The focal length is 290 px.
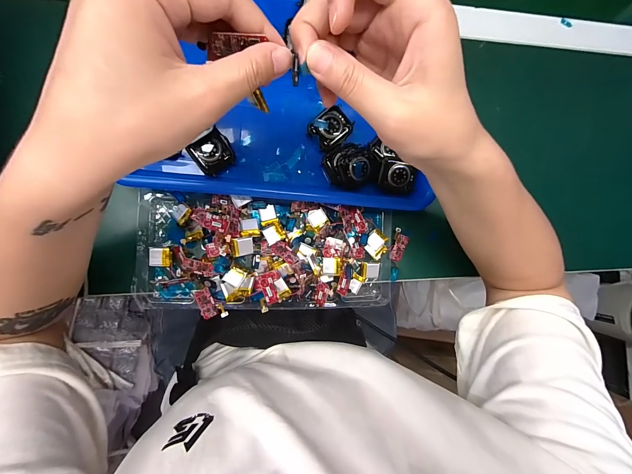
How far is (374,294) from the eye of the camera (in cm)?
32.6

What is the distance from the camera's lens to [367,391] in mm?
276

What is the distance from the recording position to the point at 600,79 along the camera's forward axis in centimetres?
38.6

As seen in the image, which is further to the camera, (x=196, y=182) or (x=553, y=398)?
(x=196, y=182)

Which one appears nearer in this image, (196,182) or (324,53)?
(324,53)

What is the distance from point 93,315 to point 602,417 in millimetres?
977

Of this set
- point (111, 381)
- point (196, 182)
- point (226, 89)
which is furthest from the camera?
point (111, 381)

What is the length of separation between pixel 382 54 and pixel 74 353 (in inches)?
38.86

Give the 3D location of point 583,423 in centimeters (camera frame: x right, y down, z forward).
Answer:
(17.2, 12.0, 18.5)

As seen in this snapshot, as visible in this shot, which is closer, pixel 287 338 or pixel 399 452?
pixel 399 452

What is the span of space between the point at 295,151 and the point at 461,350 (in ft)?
0.894

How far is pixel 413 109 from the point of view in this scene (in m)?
0.144

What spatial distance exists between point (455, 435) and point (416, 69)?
0.250m

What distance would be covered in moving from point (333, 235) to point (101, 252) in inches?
9.51

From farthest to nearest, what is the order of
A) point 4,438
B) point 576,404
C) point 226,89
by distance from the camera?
1. point 576,404
2. point 4,438
3. point 226,89

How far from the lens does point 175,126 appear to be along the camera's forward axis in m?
0.125

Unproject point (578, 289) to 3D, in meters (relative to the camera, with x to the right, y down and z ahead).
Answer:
(0.688, 0.137, 0.754)

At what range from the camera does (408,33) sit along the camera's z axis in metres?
0.140

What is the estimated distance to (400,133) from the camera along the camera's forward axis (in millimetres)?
150

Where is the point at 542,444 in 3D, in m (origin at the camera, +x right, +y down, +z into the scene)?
(0.143, 0.131, 0.181)

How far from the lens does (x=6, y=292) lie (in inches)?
7.16

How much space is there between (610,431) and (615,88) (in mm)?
443

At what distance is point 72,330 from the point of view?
76.0 centimetres
